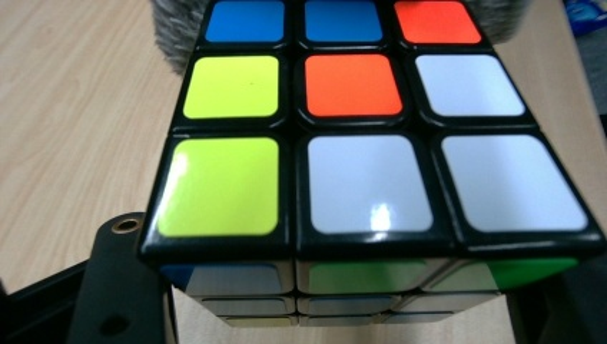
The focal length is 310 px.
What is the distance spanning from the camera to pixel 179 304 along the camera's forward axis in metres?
0.153

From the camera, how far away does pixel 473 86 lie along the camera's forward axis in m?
0.061

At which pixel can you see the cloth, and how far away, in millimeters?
(172,35), 78 millimeters

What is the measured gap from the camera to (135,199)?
0.607 feet

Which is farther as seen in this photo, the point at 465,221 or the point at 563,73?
the point at 563,73

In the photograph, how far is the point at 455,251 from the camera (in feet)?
0.149

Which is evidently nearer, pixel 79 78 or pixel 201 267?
pixel 201 267

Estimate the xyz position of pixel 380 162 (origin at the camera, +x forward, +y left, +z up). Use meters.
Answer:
(0.053, -0.013, 0.002)

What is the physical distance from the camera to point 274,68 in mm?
64

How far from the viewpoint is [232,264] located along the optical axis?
0.047m

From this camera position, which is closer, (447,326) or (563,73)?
(447,326)

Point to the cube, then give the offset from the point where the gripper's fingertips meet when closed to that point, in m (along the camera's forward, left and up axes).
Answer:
(358, 144), offset (-0.057, 0.000, 0.007)

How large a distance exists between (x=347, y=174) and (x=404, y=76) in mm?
27

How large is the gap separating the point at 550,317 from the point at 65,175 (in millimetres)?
247

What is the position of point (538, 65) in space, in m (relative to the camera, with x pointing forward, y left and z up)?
(0.200, -0.153, 0.070)

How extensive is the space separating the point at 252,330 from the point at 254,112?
12.2cm

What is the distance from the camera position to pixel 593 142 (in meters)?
0.170

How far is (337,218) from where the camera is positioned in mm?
47

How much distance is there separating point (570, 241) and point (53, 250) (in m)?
0.226
